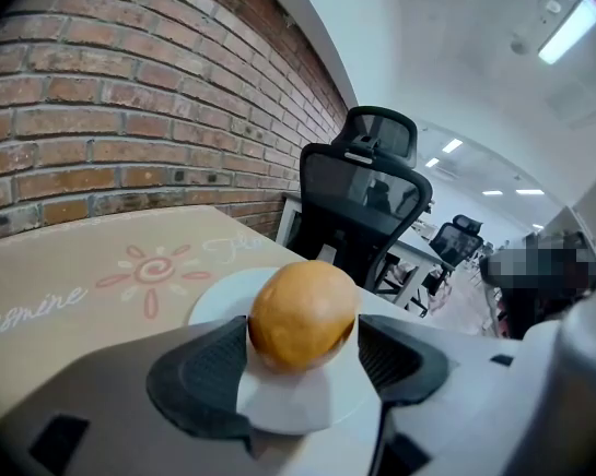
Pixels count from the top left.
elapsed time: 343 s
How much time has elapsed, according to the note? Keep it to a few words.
343 s
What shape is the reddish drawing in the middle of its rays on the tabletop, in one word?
Spiral
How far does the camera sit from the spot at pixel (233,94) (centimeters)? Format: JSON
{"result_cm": 39.5}
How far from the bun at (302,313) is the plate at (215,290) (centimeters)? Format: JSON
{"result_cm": 10.2}
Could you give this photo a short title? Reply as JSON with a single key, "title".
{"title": "Gripper Around a Round Golden-Brown Item in an Office"}
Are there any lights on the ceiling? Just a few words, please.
Yes, several are lit.
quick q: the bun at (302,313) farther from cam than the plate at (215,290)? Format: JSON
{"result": false}
